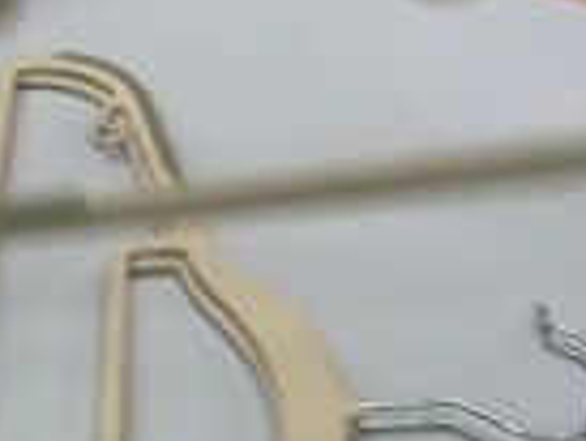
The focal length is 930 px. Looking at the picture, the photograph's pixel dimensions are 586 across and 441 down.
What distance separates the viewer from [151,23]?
17.74 inches

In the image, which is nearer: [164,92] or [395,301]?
[395,301]

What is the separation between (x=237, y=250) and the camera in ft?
1.088

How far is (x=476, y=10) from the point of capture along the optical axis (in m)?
0.453

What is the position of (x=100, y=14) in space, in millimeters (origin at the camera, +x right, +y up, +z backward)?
(-97, 103, -459)

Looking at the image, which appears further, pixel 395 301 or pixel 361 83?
pixel 361 83

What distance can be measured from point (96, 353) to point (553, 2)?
0.281 meters

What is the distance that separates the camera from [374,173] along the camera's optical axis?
0.349 meters

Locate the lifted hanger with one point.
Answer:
(335, 186)

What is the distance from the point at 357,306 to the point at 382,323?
0.035 ft

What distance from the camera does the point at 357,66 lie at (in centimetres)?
41.9

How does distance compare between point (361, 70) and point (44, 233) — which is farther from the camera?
point (361, 70)

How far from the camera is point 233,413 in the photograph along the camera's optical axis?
0.914 feet

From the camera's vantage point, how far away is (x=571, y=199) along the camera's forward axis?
0.353m

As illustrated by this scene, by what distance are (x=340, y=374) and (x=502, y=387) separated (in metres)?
0.047

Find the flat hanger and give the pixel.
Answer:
[301, 421]

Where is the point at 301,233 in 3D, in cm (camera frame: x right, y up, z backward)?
(0.2, -0.5, -33.8)

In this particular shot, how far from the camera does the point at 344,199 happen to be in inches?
13.29

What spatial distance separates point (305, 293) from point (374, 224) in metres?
0.042
